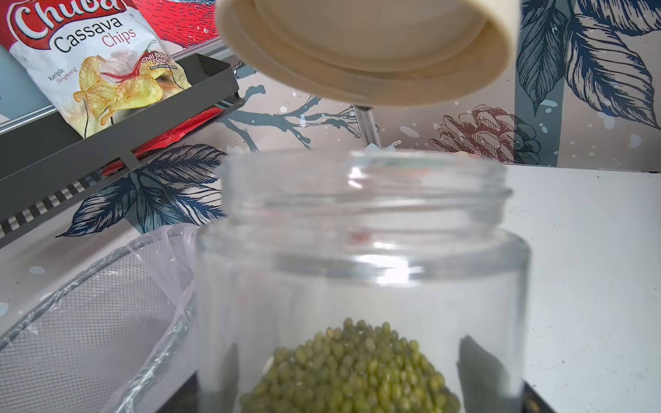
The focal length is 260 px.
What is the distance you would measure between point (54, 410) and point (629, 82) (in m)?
0.900

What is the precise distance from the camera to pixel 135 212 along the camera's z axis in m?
0.519

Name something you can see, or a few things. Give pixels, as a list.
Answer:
- lid [367, 42]

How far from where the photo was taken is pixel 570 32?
45.0 cm

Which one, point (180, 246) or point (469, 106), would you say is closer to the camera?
point (180, 246)

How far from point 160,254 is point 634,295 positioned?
57.8cm

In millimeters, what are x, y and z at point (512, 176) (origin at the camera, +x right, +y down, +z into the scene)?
(393, -61, 546)

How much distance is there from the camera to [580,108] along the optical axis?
500 millimetres

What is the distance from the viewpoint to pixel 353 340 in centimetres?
11.0

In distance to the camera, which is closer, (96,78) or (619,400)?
(619,400)

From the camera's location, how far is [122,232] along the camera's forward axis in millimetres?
511

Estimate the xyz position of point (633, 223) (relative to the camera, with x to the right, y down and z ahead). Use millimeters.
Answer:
(465, 24, 378)

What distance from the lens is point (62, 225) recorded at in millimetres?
457

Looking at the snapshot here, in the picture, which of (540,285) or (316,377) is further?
(540,285)

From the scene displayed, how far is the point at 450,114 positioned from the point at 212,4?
59.7 centimetres

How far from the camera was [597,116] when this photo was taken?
1.608ft

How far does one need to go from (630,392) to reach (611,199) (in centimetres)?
30.2

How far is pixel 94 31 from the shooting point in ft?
1.249
